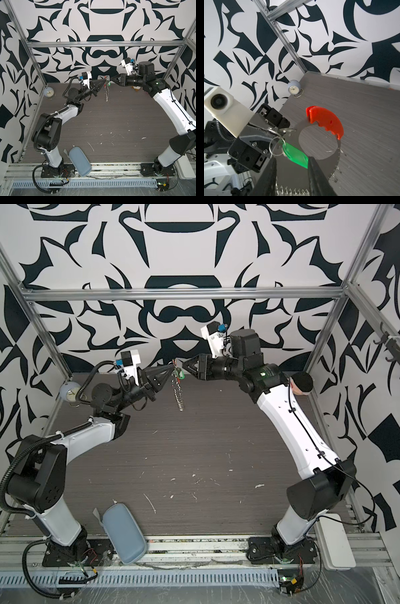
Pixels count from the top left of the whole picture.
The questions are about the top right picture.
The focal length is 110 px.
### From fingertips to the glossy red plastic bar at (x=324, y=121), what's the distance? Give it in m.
0.086 m.

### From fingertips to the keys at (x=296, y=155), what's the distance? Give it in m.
0.025 m.

